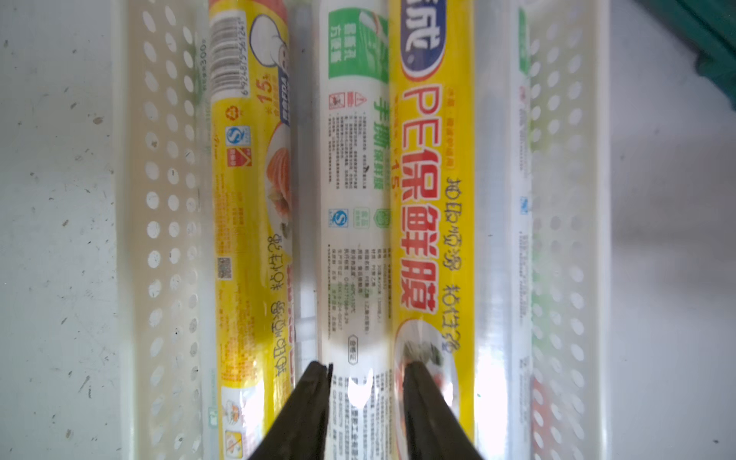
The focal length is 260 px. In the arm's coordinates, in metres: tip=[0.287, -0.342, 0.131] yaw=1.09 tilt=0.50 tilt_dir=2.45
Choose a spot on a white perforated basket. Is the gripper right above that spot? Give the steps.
White perforated basket: at (162, 187)
Where the gripper would land: (360, 339)
Error right in the picture ≈ -0.106 m
Error up in the picture ≈ 0.073 m
Picture right, in the arm's axes = (cos(yaw), sin(yaw)) = (cos(1.09), sin(1.09)) = (0.462, 0.887)
Picture up, in the arm's axes = (-sin(yaw), cos(yaw)) = (-0.887, 0.462)
Move = error right · picture right + error up · picture up = -0.106 · (0.462, 0.887) + 0.073 · (-0.887, 0.462) = (-0.114, -0.060) m
Target = tip + move = (0.287, -0.342) + (-0.114, -0.060) = (0.173, -0.402) m
Length of the move = √((-0.114)² + (-0.060)²) = 0.129 m
Lined up (within 0.02 m)? 0.129 ≥ 0.02, so no
